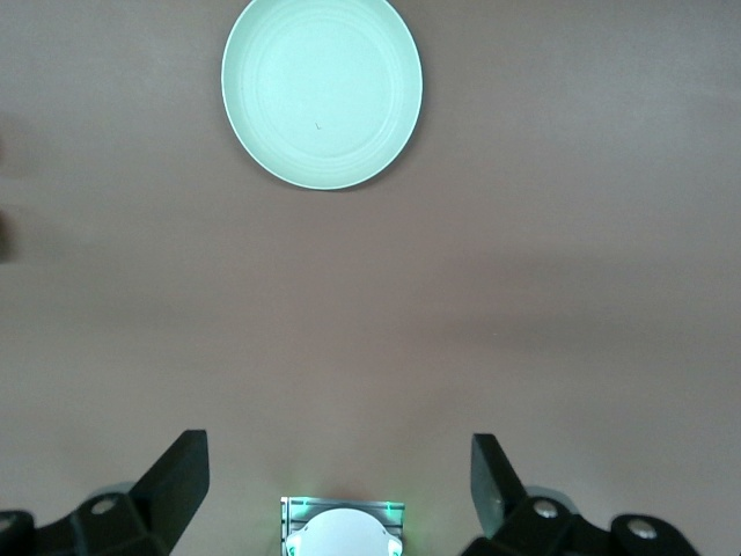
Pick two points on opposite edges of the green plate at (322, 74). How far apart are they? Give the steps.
Actual size ≈ 22.6 cm
Edge pixels: (224, 94), (420, 94)
Size in the image = 420 − 224 = 196 px
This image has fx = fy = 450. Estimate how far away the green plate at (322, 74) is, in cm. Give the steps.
Depth = focal length × actual size ÷ size in the image = 450 × 22.6 ÷ 196 = 51.9 cm
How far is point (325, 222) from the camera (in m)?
0.575
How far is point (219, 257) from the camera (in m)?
0.588
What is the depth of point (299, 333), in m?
0.620
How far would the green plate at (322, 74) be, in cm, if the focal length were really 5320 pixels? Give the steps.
Depth = focal length × actual size ÷ size in the image = 5320 × 22.6 ÷ 196 = 613.4 cm
